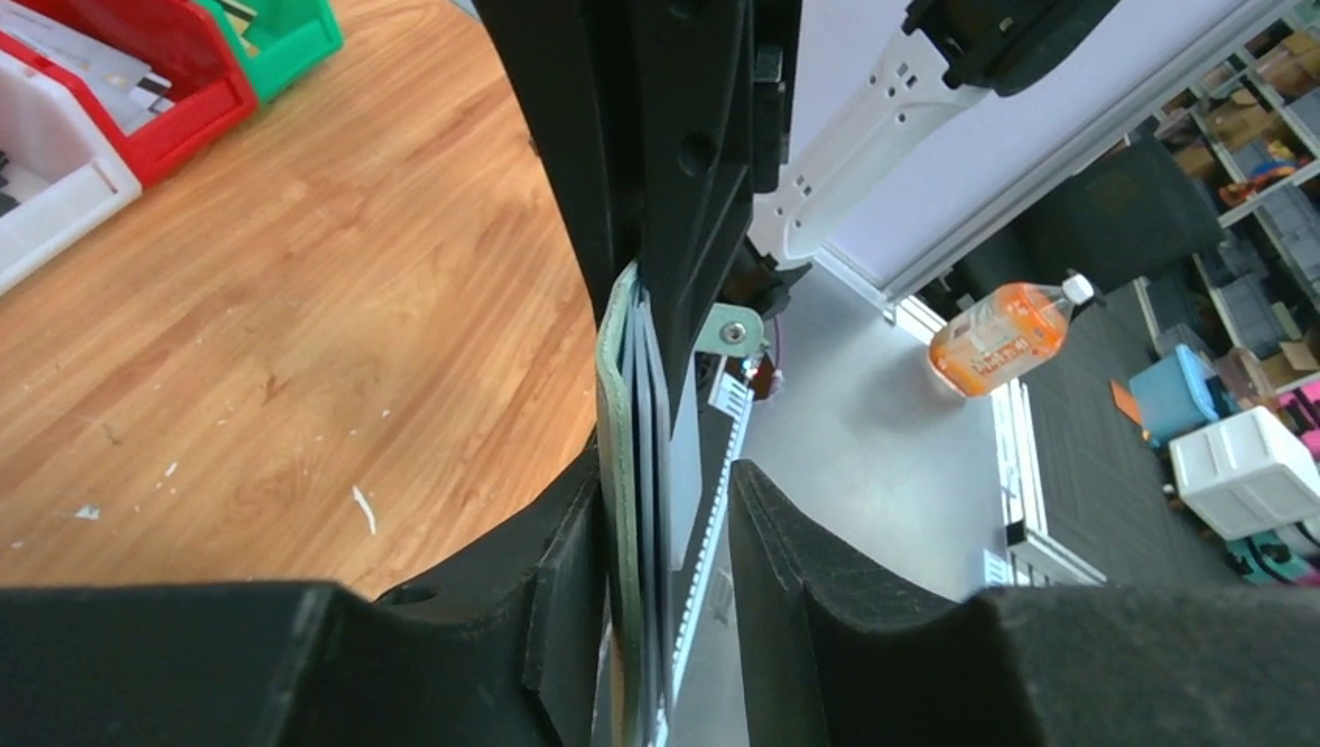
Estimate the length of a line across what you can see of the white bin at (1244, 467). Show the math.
Actual size ≈ 50.5 cm
Opposite edges: (1227, 419), (1264, 529)
Size in pixels = sqrt((1264 - 1227)^2 + (529 - 419)^2) = 116 px
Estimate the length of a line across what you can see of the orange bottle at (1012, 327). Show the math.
Actual size ≈ 10.6 cm
Opposite edges: (990, 294), (1037, 365)
Size in pixels = sqrt((1037 - 990)^2 + (365 - 294)^2) = 85 px
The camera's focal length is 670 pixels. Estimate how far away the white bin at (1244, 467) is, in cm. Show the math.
Distance = focal length * actual size / size in pixels = 670 * 50.5 / 116 = 291.7 cm
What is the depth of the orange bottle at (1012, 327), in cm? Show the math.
Distance = focal length * actual size / size in pixels = 670 * 10.6 / 85 = 83.6 cm
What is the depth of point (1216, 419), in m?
3.20
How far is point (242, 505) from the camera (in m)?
0.39
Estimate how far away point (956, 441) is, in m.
0.85
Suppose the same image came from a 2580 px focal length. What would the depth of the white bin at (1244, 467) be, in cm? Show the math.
Distance = focal length * actual size / size in pixels = 2580 * 50.5 / 116 = 1123.2 cm
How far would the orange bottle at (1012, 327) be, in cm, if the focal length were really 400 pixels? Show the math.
Distance = focal length * actual size / size in pixels = 400 * 10.6 / 85 = 49.9 cm
